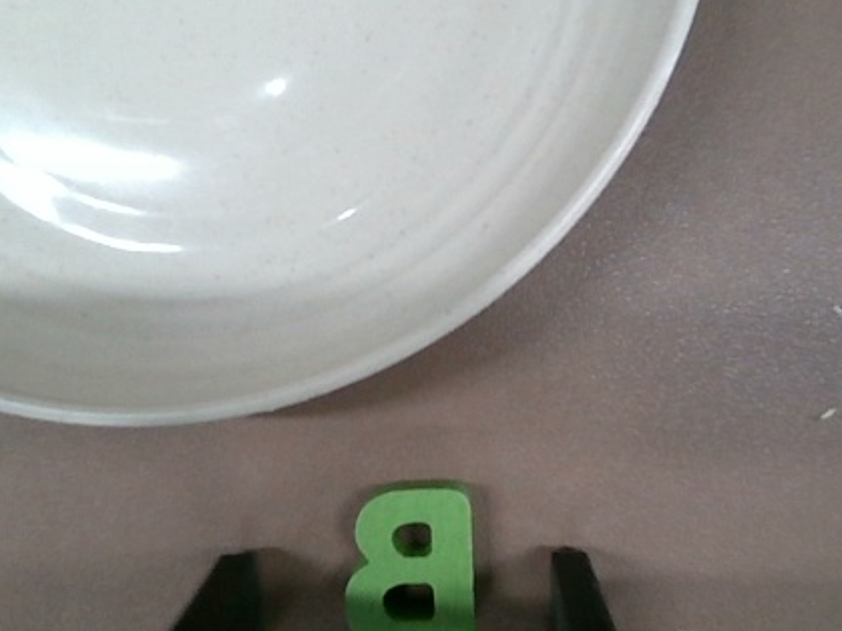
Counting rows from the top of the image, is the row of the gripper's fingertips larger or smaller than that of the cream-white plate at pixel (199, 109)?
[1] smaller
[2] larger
2
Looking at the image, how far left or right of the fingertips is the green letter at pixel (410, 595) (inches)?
right: 0.1 inches
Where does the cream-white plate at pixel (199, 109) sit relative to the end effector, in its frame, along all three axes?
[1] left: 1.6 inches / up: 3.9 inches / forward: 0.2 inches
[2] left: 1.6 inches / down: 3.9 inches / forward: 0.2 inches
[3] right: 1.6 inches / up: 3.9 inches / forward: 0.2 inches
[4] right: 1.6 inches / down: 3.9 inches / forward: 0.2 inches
1
